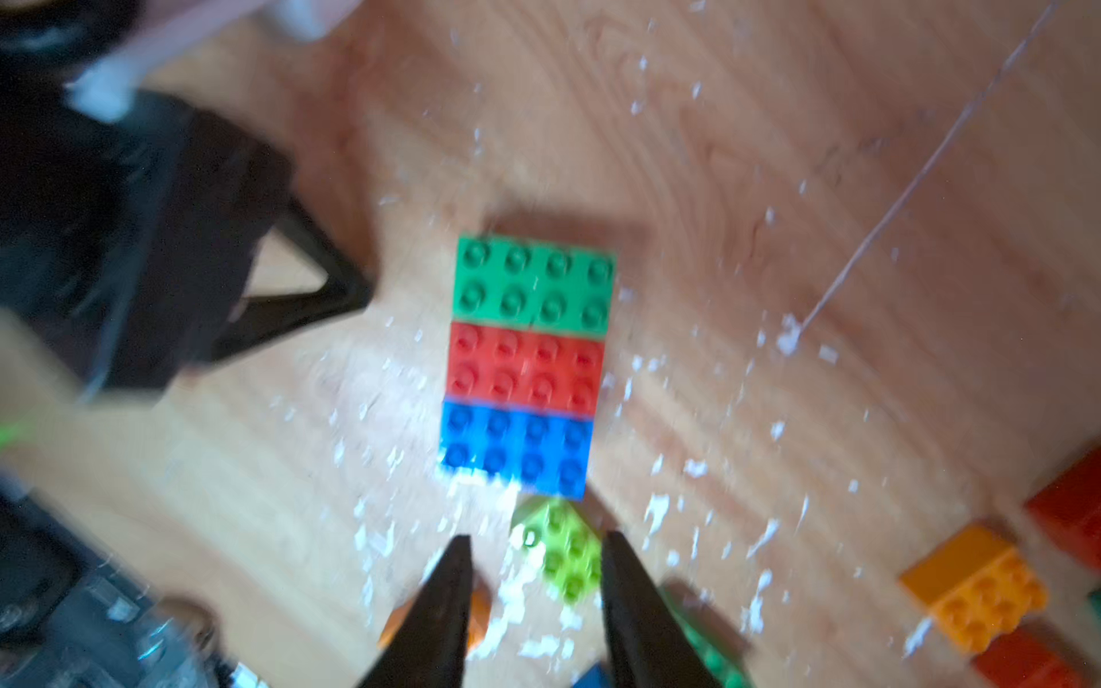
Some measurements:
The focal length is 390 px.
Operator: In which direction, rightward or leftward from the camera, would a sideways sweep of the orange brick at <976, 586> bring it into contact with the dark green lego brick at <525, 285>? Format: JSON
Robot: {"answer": "leftward"}
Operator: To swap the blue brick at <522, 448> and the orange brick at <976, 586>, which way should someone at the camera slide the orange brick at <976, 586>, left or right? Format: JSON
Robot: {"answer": "left"}
